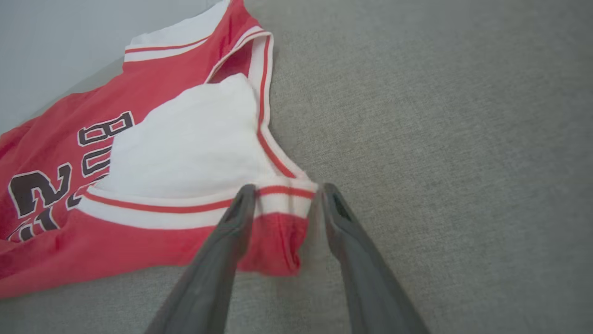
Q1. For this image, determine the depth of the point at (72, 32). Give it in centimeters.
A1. 47.0 centimeters

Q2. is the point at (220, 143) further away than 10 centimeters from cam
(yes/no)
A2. yes

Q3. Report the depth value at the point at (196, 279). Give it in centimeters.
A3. 6.4 centimeters

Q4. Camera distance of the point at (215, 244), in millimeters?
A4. 75 millimeters

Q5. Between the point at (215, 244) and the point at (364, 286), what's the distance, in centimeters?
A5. 4.8 centimeters

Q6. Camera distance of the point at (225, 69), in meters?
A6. 0.179 meters

